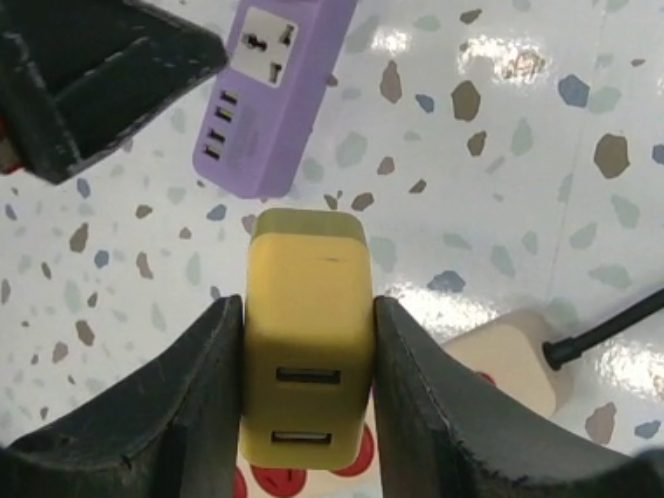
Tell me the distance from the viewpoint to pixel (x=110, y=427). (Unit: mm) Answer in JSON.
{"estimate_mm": 79}
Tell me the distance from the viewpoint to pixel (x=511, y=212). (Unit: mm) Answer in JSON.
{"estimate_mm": 324}
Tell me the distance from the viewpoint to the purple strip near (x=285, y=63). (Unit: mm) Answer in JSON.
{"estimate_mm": 343}
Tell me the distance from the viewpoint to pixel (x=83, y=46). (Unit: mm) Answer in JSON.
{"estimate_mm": 216}
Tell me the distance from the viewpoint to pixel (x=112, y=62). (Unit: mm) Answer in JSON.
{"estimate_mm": 221}
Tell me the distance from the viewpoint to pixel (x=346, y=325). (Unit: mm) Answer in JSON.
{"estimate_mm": 132}
